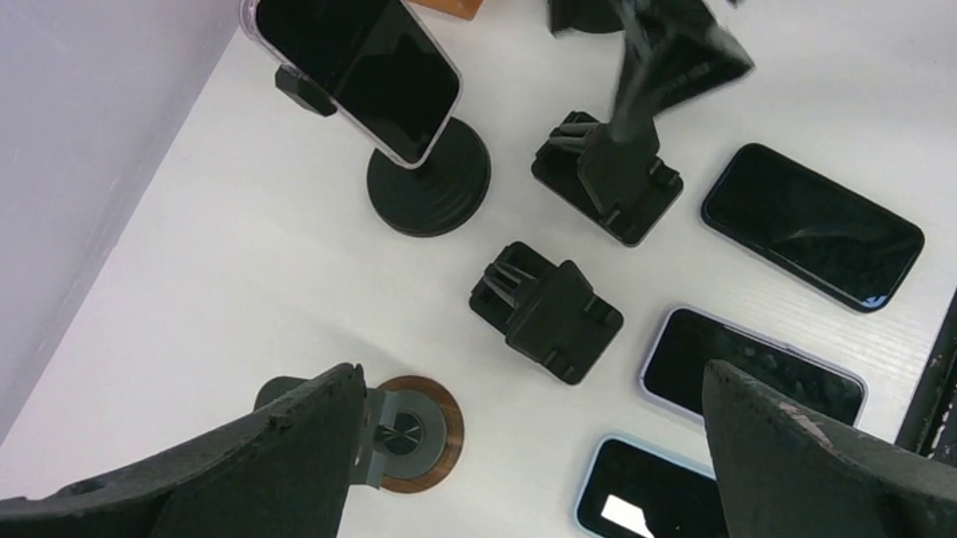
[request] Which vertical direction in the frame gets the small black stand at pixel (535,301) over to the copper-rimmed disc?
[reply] Down
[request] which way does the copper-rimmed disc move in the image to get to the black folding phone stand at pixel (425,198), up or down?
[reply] Up
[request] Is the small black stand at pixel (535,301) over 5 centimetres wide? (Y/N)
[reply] Y
